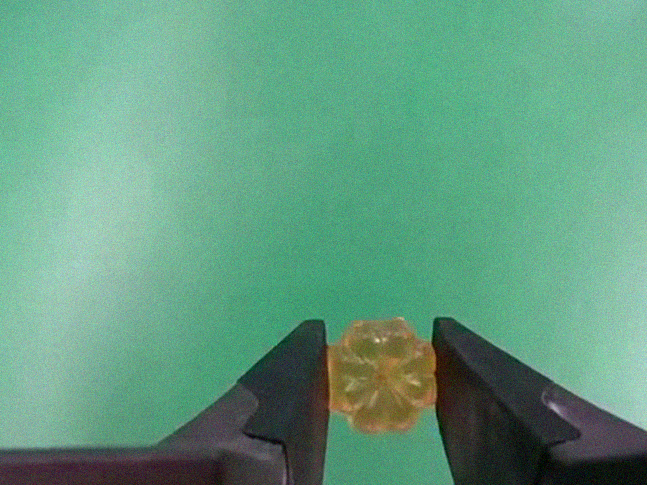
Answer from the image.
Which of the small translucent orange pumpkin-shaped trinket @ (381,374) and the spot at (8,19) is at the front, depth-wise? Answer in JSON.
{"answer": "small translucent orange pumpkin-shaped trinket @ (381,374)"}

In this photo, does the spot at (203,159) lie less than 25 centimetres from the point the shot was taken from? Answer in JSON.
{"answer": true}

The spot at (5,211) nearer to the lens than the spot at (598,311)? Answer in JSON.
{"answer": true}

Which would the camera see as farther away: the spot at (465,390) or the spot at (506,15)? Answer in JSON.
{"answer": "spot at (506,15)"}

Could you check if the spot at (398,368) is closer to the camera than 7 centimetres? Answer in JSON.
{"answer": false}

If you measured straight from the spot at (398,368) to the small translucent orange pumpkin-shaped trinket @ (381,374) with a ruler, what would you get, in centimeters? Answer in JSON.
{"answer_cm": 0.4}

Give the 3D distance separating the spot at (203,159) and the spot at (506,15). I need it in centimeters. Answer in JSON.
{"answer_cm": 12.8}

